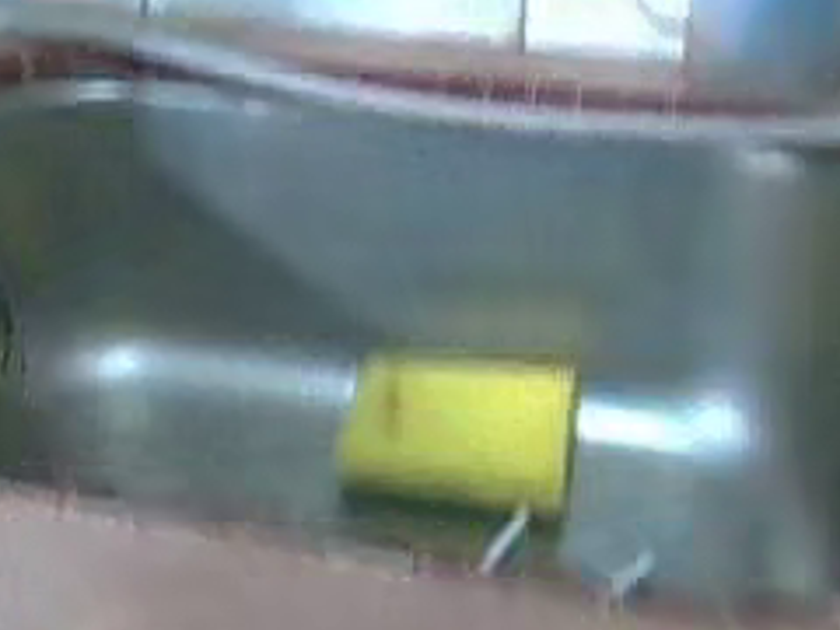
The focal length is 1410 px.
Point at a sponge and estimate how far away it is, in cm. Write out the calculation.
Location: (456, 435)
Opposite edges: (343, 426), (573, 449)
Apparent span = √((573 − 343)² + (449 − 426)²) = 231 px
Physical span ≈ 9.7 cm
Depth = focal length × physical span / apparent span = 1410 × 9.7 / 231 = 59.2 cm
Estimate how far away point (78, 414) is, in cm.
63.9
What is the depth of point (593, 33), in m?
0.653
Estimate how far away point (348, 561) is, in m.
0.288
